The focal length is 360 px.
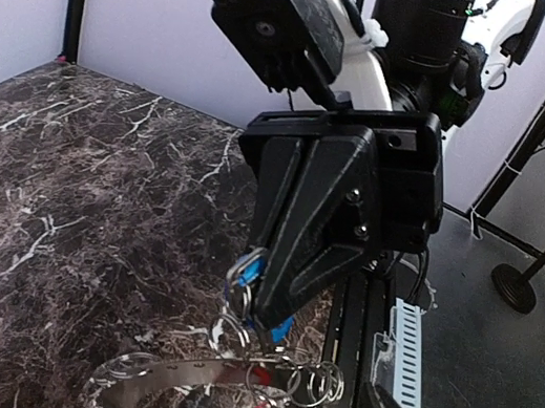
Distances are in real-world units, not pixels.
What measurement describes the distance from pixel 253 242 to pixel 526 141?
26.77 inches

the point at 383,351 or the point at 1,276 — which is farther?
the point at 383,351

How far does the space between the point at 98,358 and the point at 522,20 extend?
0.557 meters

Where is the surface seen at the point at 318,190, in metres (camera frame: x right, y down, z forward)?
(0.018, -0.005, 0.138)

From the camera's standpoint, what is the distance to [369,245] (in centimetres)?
16.5

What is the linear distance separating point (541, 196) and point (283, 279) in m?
0.931

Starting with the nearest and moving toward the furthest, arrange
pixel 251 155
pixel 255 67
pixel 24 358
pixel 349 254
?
pixel 255 67, pixel 349 254, pixel 251 155, pixel 24 358

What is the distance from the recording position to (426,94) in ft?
0.718

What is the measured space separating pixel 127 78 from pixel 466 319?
83.6 cm

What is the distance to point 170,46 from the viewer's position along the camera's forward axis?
2.283 feet

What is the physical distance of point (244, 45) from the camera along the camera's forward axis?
5.05 inches

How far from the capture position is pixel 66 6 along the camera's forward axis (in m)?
0.654

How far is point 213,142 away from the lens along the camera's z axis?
1.982 ft

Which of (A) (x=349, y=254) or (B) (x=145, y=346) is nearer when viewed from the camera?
(A) (x=349, y=254)

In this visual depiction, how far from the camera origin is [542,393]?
0.382 m

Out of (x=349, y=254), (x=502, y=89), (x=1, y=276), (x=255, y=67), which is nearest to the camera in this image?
(x=255, y=67)

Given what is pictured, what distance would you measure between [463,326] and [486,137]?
0.384 meters

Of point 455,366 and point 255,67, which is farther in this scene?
point 455,366

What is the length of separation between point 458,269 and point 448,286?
0.204 ft

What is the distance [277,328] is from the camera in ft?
0.472

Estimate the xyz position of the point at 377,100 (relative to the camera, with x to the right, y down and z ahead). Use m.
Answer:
(0.048, -0.048, 0.157)

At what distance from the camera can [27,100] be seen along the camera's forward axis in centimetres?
52.6

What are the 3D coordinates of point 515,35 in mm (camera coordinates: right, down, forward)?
(295, -210, 338)
